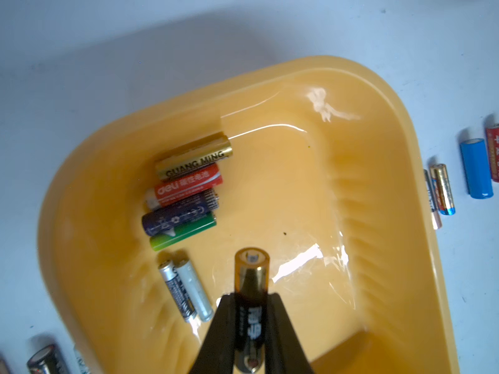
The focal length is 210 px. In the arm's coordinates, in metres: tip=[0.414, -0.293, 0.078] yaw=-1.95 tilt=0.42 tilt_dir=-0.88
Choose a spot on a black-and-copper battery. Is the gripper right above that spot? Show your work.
Black-and-copper battery: pixel (251, 271)
Where the gripper would land: (252, 302)
Gap right in the picture ≈ -0.003 m
Gap up in the picture ≈ 0.022 m
Picture right, in the arm's axes = (cos(yaw), sin(yaw)) = (cos(-1.95), sin(-1.95)) = (-0.370, -0.929)
Picture up, in the arm's axes = (-sin(yaw), cos(yaw)) = (0.929, -0.370)
Move = gap right · picture right + gap up · picture up = -0.003 · (-0.370, -0.929) + 0.022 · (0.929, -0.370) = (0.022, -0.005) m
Goal = tip + move = (0.414, -0.293) + (0.022, -0.005) = (0.436, -0.298) m
Distance to move = √(0.022² + (-0.005)²) = 0.023 m
Lined up (within 0.02 m)? 0.023 ≥ 0.02, so no
